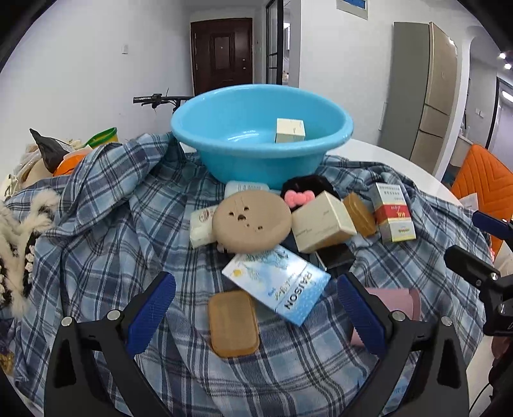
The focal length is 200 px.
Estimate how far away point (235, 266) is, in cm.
18.1
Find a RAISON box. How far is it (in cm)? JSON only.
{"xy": [282, 288], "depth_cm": 16.5}
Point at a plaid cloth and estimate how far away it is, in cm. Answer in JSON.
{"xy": [112, 243], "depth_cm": 20.1}
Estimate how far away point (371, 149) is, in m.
0.522
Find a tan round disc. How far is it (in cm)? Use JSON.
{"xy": [252, 221], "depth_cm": 19.4}
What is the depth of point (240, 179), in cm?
28.3
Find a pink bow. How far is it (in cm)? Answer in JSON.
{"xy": [299, 197], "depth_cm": 21.2}
